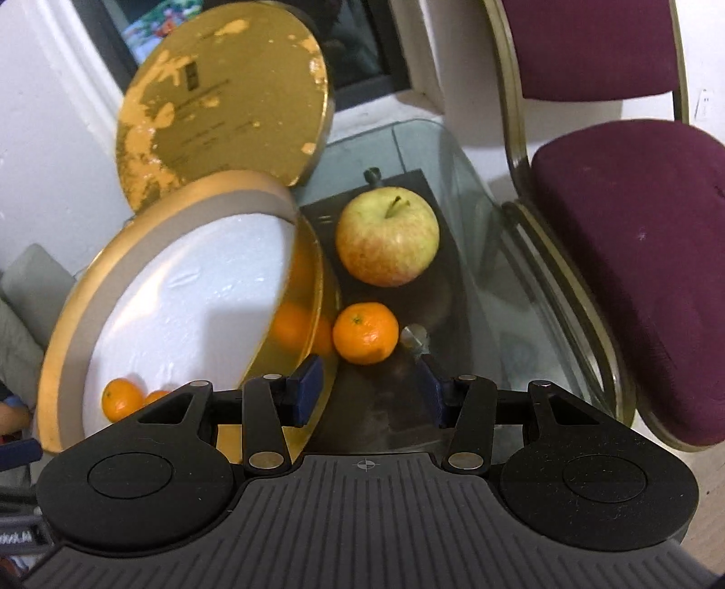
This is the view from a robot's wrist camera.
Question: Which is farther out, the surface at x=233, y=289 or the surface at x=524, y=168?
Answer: The surface at x=524, y=168.

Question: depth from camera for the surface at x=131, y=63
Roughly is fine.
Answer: Around 375 mm.

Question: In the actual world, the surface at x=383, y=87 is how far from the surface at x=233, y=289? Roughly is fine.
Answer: Around 424 mm.

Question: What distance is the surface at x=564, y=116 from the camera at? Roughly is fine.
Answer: Around 377 mm.

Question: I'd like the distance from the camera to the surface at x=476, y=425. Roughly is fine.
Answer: Around 70 mm.

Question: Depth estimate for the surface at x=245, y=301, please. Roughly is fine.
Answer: Around 290 mm.

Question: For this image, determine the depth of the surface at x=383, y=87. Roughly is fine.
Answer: Around 511 mm.

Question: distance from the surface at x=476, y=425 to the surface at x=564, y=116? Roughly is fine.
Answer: Around 475 mm.

